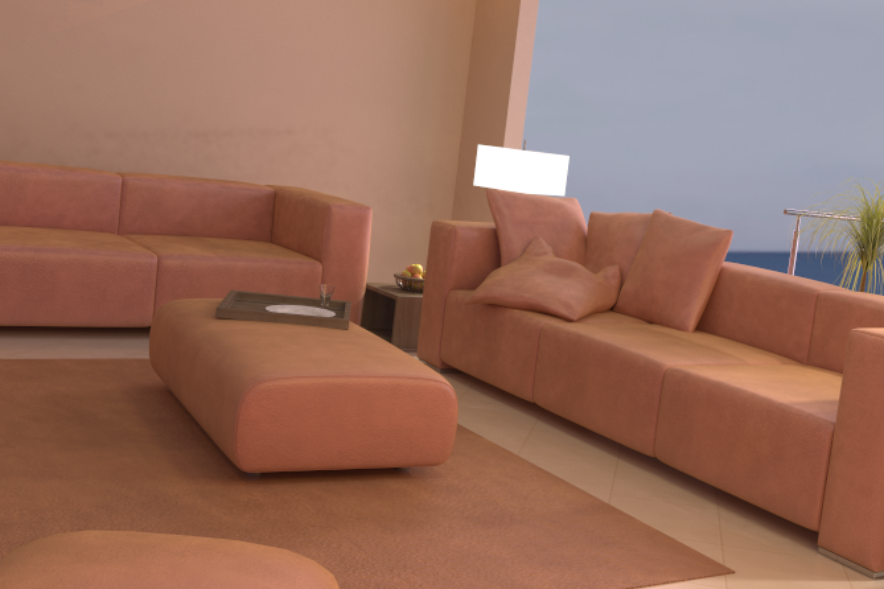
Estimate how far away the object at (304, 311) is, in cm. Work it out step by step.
Opposite edges: (266, 306), (335, 313)
True size ≈ 24.3 cm
Size in the image = sqrt((335 - 266)^2 + (313 - 306)^2) = 69 px
Focal length ≈ 1170 px
Depth = focal length * true size / size in the image = 1170 * 24.3 / 69 = 412.0 cm
